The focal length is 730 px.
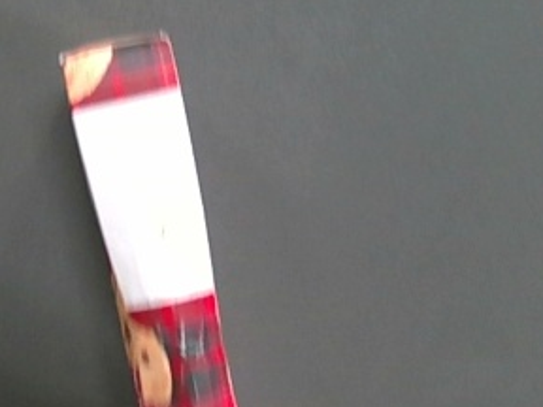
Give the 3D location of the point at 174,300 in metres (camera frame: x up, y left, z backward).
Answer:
(-0.036, 0.037, -0.272)

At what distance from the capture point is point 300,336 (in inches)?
14.74

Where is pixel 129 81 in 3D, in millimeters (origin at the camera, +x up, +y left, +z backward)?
(45, 53, -273)

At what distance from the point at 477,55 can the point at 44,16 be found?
20.8 cm

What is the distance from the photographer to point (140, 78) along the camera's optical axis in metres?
0.274

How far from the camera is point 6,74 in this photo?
345mm

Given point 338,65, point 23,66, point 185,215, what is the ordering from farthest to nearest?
point 338,65, point 23,66, point 185,215

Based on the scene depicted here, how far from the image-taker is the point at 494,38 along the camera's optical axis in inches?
15.12

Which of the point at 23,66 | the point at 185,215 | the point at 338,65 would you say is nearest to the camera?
the point at 185,215

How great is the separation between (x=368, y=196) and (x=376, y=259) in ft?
0.103

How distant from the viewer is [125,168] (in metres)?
0.274

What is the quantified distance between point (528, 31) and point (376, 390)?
0.621ft

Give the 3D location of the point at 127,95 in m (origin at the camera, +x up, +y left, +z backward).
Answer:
(0.040, 0.054, -0.273)

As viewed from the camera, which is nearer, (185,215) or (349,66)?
(185,215)

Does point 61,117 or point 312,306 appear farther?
point 312,306

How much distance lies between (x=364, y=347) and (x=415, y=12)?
0.164 metres

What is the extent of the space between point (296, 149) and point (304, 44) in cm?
4.9

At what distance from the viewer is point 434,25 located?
0.379 meters

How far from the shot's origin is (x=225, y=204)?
1.198 ft

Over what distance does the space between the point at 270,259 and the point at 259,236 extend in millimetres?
13

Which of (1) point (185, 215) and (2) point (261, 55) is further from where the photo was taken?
(2) point (261, 55)

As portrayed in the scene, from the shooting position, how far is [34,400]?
1.155 feet

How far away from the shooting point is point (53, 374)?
0.353 meters
